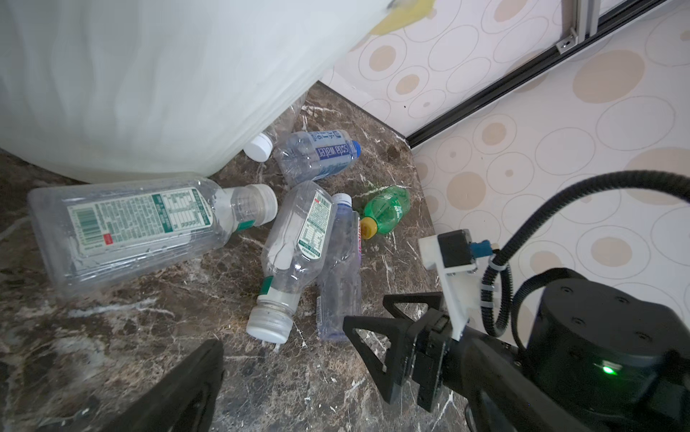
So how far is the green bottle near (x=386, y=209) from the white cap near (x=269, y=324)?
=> About 26.6 cm
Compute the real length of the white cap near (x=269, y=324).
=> About 3.8 cm
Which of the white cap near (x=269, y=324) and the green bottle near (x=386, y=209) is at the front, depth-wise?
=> The white cap
